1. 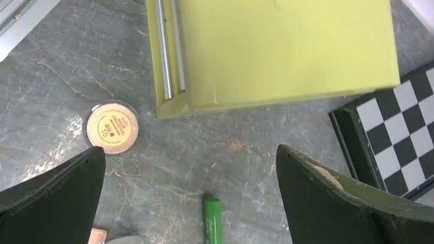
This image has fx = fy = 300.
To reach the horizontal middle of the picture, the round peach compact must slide right.
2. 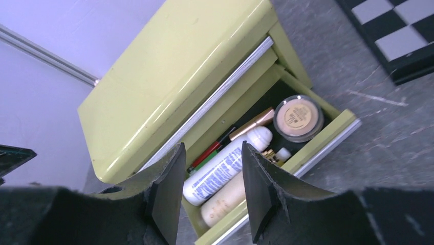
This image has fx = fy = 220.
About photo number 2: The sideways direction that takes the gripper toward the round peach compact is right.
